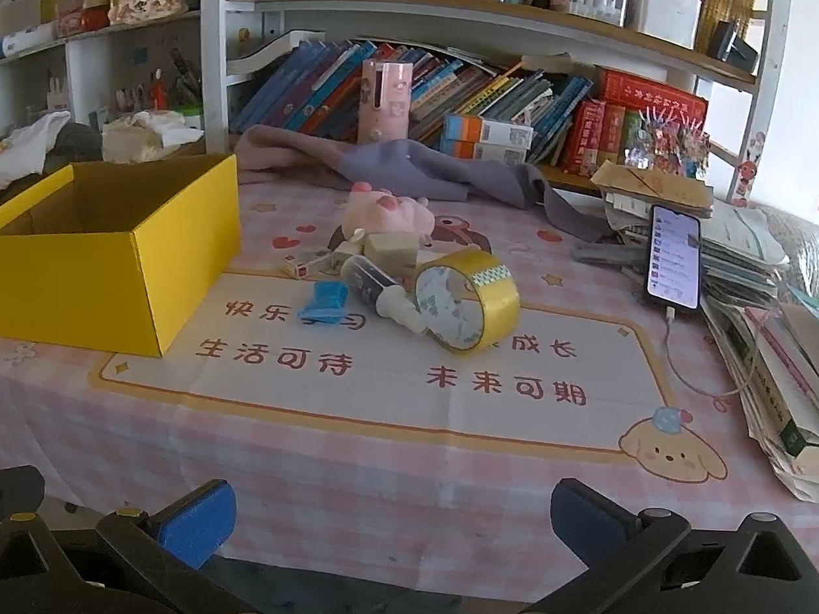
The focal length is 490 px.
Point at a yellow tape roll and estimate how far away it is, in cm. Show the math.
Location: (464, 325)
Opposite edges: (450, 254), (486, 346)
Apparent size = sqrt((486 - 450)**2 + (346 - 254)**2) = 99 px
Physical size ~ 8.0 cm
Distance = focal length * physical size / apparent size = 490 * 8.0 / 99 = 39.6 cm
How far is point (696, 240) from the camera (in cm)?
53.3
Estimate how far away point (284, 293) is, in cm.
47.9
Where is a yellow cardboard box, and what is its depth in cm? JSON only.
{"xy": [103, 257], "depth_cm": 32.4}
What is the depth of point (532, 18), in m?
0.60
